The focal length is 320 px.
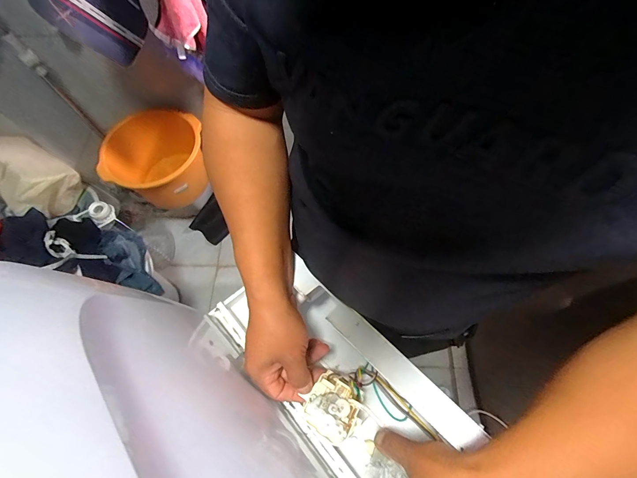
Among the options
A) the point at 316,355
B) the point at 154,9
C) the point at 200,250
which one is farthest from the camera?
the point at 200,250

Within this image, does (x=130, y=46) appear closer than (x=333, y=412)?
No

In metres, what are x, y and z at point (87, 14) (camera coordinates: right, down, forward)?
(-0.436, -0.425, 0.600)

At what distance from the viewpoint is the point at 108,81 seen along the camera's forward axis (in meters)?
1.009

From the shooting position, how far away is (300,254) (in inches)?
16.02

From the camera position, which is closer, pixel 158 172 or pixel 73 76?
pixel 73 76

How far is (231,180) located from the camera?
34.2 centimetres

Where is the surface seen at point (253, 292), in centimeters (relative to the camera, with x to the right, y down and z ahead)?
(-7.0, 5.8, 34.5)

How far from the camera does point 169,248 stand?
1331mm

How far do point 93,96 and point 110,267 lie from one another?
59.7 cm

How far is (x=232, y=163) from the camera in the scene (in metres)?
0.341

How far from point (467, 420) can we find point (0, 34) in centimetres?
113.8

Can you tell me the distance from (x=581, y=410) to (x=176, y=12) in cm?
83.3

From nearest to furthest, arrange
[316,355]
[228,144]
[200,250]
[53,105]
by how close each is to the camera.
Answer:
[228,144]
[316,355]
[53,105]
[200,250]

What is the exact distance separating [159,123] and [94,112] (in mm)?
190

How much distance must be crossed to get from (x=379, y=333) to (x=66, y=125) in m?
1.139

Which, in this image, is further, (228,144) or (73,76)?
(73,76)

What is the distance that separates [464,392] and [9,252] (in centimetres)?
136.8

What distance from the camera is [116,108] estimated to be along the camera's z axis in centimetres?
109.4

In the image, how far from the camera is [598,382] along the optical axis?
0.748 ft

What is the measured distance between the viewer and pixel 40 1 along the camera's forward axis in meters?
0.556

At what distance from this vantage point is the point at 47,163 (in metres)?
0.900

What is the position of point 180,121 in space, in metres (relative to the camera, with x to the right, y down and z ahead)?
(-0.523, -0.446, 1.205)
